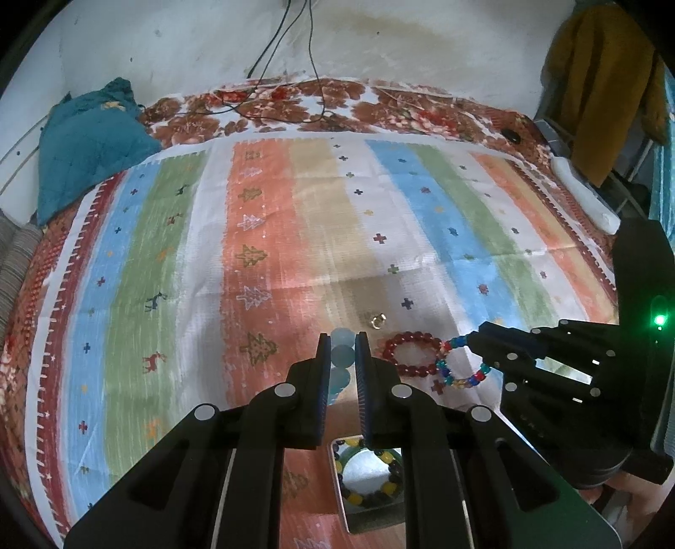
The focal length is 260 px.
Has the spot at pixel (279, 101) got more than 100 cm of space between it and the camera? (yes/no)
No.
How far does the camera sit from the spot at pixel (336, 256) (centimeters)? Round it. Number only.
36
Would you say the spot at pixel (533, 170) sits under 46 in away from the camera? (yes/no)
Yes.
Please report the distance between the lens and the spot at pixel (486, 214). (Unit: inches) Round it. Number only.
19
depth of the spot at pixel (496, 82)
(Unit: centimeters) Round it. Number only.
73
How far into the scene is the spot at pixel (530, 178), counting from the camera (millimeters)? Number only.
663
